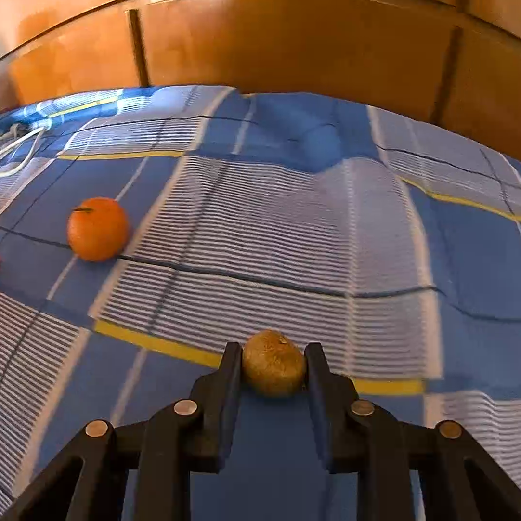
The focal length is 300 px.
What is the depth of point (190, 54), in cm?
28.7
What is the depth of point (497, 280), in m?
0.157
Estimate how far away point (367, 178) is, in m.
0.188
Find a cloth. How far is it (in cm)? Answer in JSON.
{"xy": [470, 291], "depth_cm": 15.2}
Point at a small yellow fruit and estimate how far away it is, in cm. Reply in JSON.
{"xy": [272, 362], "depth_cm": 10.5}
